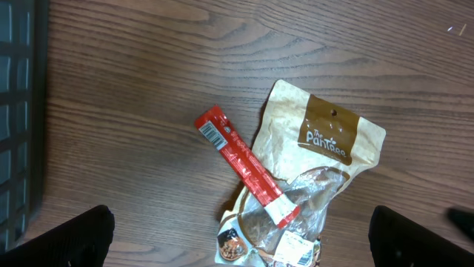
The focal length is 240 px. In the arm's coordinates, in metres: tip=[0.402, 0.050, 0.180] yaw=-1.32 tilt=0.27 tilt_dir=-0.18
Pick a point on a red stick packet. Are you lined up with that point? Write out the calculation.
Red stick packet: pixel (212, 124)
Going straight down, the gripper lands at: (218, 130)
Error right in the image ≈ -0.007 m
Error up in the image ≈ 0.007 m
Image right, in the arm's axes = (cos(yaw), sin(yaw)) = (cos(-1.32), sin(-1.32)) = (0.248, -0.969)
Image up, in the arm's axes = (-sin(yaw), cos(yaw)) = (0.969, 0.248)
Move = error right * image right + error up * image up = -0.007 * (0.248, -0.969) + 0.007 * (0.969, 0.248) = (0.005, 0.009) m
Goal = tip + move = (0.402, 0.050) + (0.005, 0.009) = (0.407, 0.059) m
Length of the move = sqrt(0.005^2 + 0.009^2) = 0.010 m
Lined up (within 0.02 m)? 0.010 < 0.02, so yes
